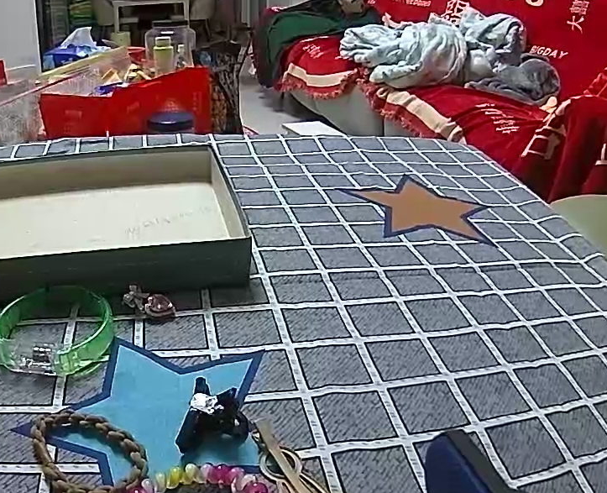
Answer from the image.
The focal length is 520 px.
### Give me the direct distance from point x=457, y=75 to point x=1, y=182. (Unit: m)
Around 1.497 m.

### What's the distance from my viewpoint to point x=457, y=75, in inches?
Close to 62.9 in.

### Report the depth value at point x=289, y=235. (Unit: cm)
Roughly 41.8 cm from the viewpoint.

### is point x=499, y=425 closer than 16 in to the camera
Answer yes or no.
yes

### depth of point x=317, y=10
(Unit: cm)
It's about 297.2 cm away.

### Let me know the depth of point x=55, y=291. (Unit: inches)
It's roughly 11.9 in from the lens.

